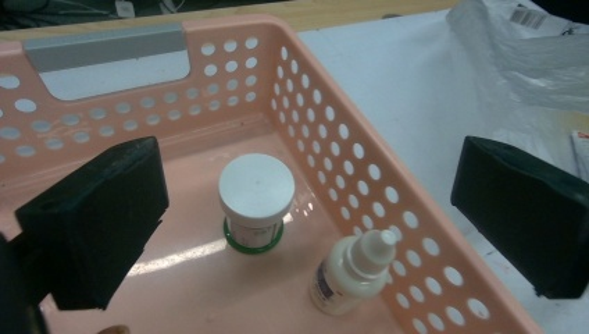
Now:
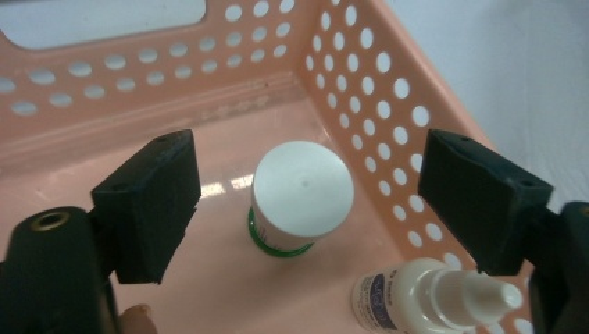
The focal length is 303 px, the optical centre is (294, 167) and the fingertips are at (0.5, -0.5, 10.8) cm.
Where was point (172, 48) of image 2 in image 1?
[166, 96]
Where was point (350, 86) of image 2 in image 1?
[301, 118]
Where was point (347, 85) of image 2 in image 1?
[299, 117]
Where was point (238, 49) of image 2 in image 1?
[216, 96]
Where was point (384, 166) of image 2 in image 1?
[329, 176]
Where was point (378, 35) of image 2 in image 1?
[311, 77]
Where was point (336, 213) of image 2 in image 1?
[280, 201]
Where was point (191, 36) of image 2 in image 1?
[179, 88]
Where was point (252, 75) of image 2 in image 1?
[229, 116]
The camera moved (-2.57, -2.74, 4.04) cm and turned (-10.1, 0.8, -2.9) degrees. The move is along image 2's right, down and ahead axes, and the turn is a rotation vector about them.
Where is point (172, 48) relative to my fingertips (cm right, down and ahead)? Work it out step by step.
In image 1: (166, 96)
Lens distortion: small
With the camera's turn undone = (166, 96) rotated by (10.1, -0.8, 2.9) degrees = (158, 29)
Disparity in y = 29 − 48 = -19 px
Pixels from centre = 29 − 167 = -138 px
Depth = (focal length × move down − pixels from centre × move ahead) ÷ disparity = (303 × (-2.74) − (-138) × 4.04) ÷ (-19) = (-830.22 − (-557.52)) ÷ (-19) = -272.7 ÷ (-19) = 14.4 cm
Right of the camera = (x − centre x) × depth ÷ focal length = (172 − 294) × 14.4 ÷ 303 = -5.8 cm
Down from the camera = (y − centre y) × depth ÷ focal length = (48 − 167) × 14.4 ÷ 303 = -5.7 cm
Offset = (right, down, depth) − fingertips = (-5.8, -5.7, 14.4) − (0.5, -0.5, 10.8) = (-6.3, -5.2, 3.6) cm
Would the fingertips close on that exact spot? no
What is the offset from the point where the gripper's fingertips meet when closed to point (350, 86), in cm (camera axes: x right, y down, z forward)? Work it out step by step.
In image 1: (301, 118)
Lens distortion: small
With the camera's turn undone = (301, 118) rotated by (10.1, -0.8, 2.9) degrees = (301, 61)
Disparity in x = 301 − 350 = -49 px
Pixels from centre = 301 − 294 = 7 px
Depth = (focal length × move right − pixels from centre × move ahead) ÷ disparity = (303 × (-2.57) − 7 × 4.04) ÷ (-49) = (-778.71 − 28.28) ÷ (-49) = -806.99 ÷ (-49) = 16.5 cm
Right of the camera = (x − centre x) × depth ÷ focal length = (350 − 294) × 16.5 ÷ 303 = 3.0 cm
Down from the camera = (y − centre y) × depth ÷ focal length = (86 − 167) × 16.5 ÷ 303 = -4.4 cm
Offset = (right, down, depth) − fingertips = (3.0, -4.4, 16.5) − (0.5, -0.5, 10.8) = (2.5, -3.9, 5.7) cm
Would the fingertips close on that exact spot? no
